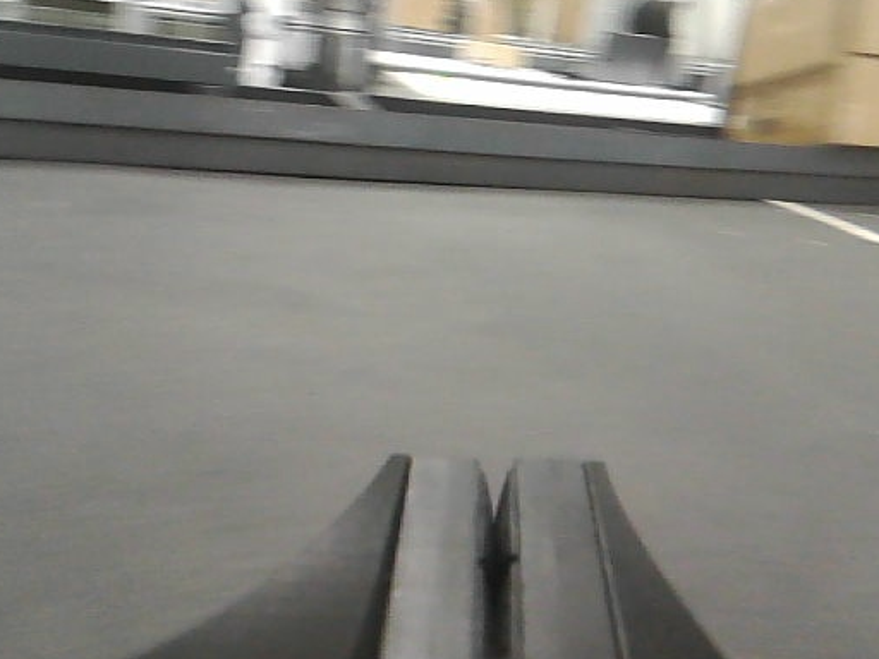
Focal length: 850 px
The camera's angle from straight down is 69 deg.
